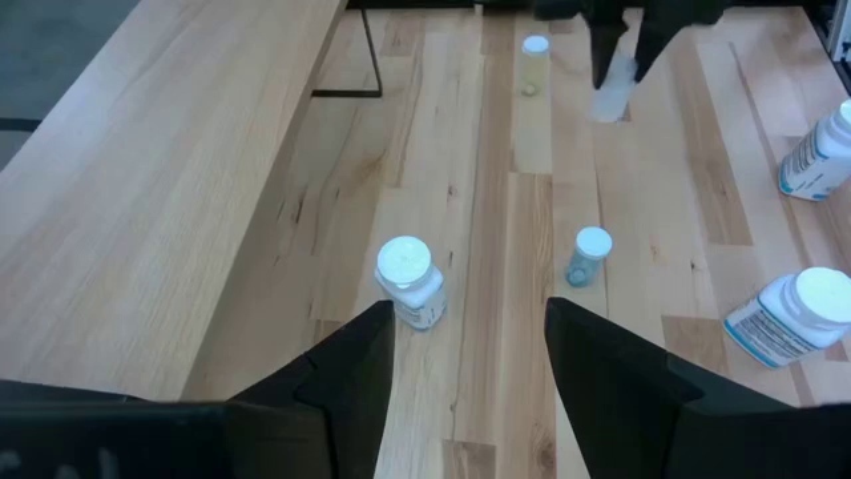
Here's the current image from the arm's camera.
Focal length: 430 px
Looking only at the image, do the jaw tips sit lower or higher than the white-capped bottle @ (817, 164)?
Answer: lower
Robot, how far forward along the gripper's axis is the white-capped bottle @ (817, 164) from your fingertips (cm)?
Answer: 27.5 cm
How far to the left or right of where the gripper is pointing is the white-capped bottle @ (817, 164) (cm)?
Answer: right by 32.4 cm
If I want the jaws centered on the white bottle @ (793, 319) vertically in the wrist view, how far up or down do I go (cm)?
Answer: down by 8.9 cm
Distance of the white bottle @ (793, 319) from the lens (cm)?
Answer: 28.5 cm
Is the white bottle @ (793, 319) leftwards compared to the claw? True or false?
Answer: false
